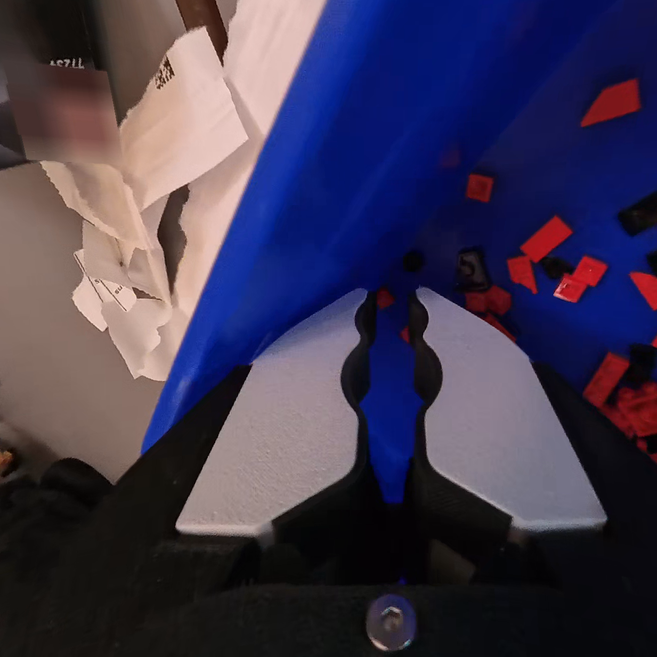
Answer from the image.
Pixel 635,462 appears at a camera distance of 7 cm.
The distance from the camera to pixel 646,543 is 5 cm.
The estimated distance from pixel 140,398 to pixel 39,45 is 22 cm.
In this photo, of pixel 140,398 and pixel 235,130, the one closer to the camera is pixel 235,130.
